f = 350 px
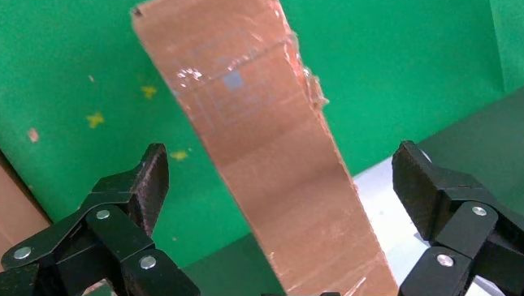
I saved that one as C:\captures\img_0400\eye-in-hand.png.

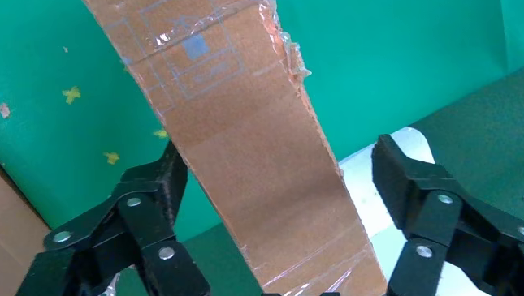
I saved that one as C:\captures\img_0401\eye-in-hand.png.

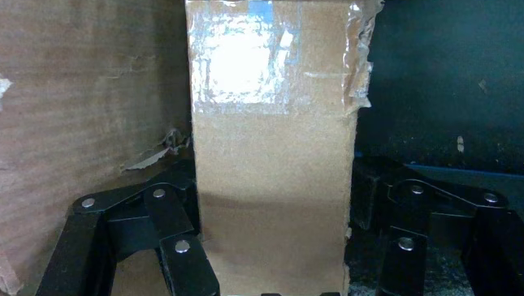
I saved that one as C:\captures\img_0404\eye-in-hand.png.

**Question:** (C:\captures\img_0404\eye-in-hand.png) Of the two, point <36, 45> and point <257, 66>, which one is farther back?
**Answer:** point <257, 66>

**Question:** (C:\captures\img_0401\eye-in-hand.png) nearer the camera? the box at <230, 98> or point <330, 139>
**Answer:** box at <230, 98>

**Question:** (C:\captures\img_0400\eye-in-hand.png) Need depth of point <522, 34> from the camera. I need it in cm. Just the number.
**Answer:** 44.3

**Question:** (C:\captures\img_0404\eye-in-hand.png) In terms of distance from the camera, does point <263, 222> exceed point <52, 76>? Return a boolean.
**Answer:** true

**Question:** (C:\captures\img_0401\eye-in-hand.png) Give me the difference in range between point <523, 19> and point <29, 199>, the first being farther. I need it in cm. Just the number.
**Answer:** 8.5

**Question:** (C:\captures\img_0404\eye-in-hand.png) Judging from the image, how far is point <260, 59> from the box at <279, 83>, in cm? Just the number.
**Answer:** 1.0

